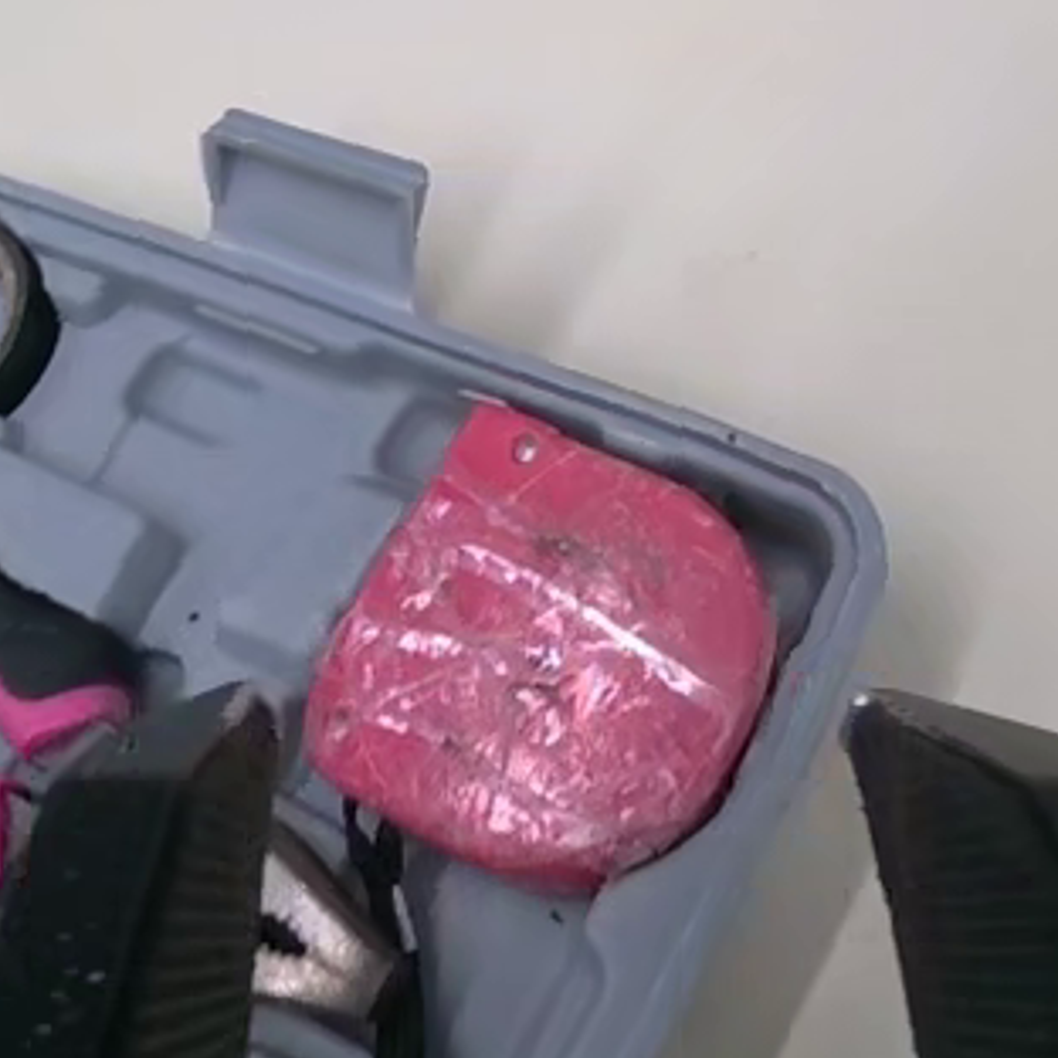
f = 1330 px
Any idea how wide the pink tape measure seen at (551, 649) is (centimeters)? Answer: 5.4
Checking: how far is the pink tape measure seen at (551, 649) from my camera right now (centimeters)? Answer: 16.2
